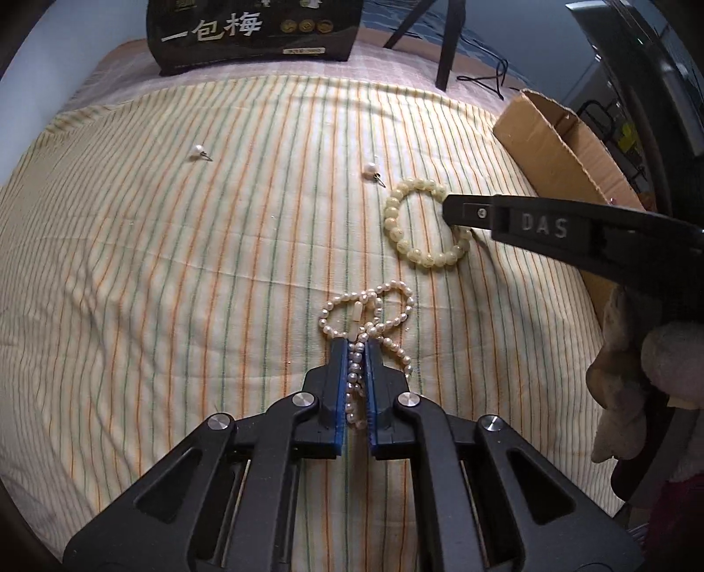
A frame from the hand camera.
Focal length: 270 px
camera range to the surface at (340, 264) (meters) ... 0.14
dist the surface at (404, 257) to the surface at (246, 383) (meters) ... 0.10
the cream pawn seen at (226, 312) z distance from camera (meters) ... No cream pawn visible
